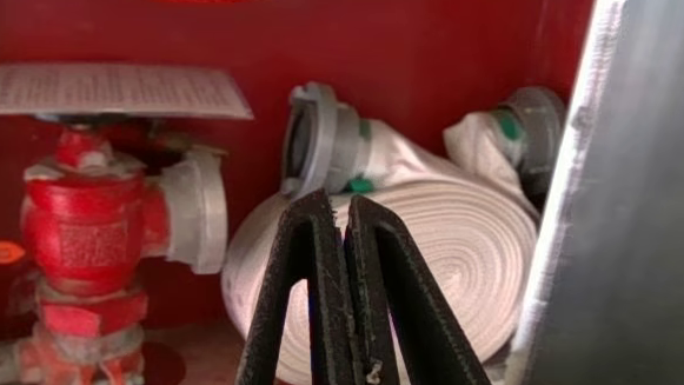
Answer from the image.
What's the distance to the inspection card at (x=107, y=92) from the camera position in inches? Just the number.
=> 22.7
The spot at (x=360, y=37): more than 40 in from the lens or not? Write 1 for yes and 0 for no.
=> 0
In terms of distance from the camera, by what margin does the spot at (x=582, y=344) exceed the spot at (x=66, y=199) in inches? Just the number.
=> 4.6
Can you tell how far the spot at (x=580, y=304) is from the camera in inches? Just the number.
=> 27.8
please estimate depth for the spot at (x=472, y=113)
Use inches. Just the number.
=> 30.7
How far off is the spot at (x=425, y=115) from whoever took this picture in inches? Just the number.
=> 32.2
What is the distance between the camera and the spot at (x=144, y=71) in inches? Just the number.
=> 25.4
